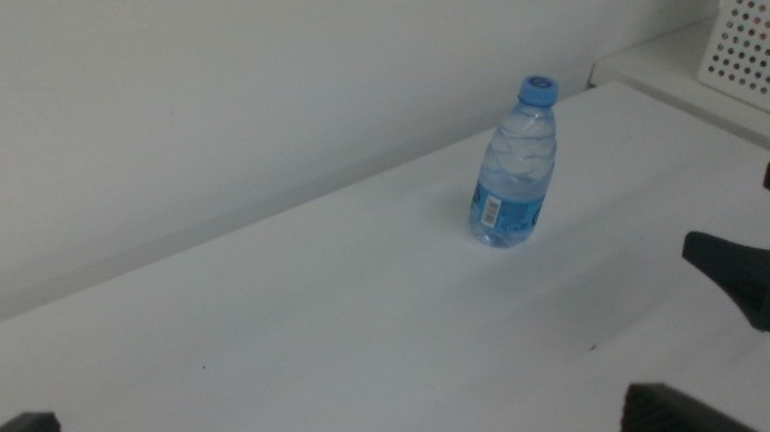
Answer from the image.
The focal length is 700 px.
> Suppose a half-photo thumbnail must include the bottle at pixel x=518, y=164. Which half, right or left, should it show?
right
> For the part of the white perforated basket at pixel x=755, y=62 to be kept by the crop, which half of the frame should be trimmed off, left or right?
left
